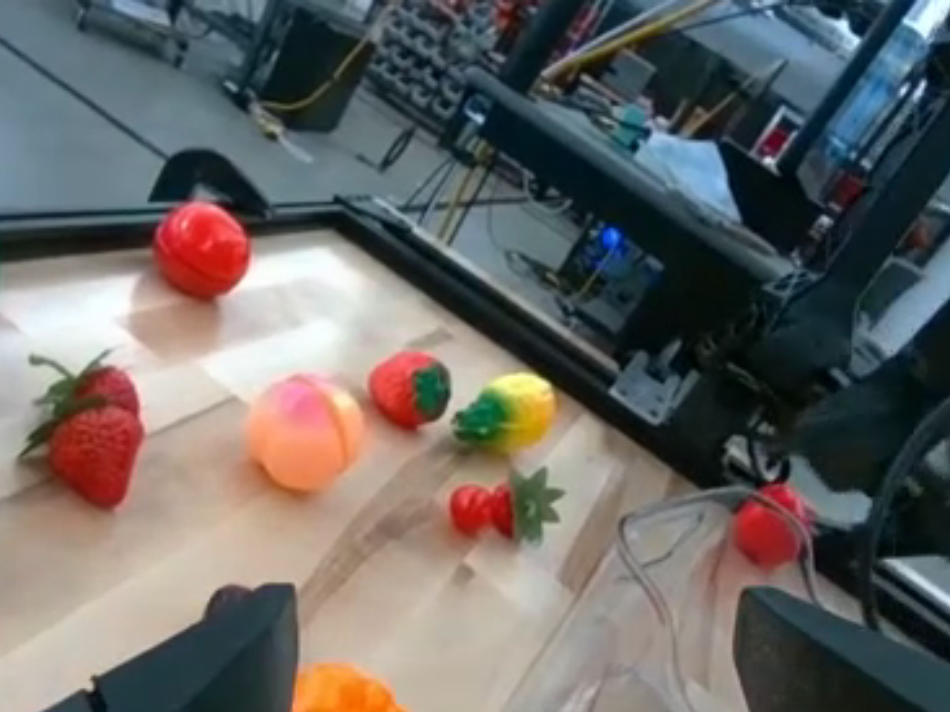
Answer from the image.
Left or right: which way must the jaws travel to line up with the small strawberry at (102, 379)? Reply in plain English. -> Left, as far as I can tell.
Find: distance between gripper tips and the produce at (503, 423). Roughly is fine. Reply in plain English. -> Approximately 41 cm.
is it lined up with the red toy strawberry at (412, 376) within 5 cm or not -> nope
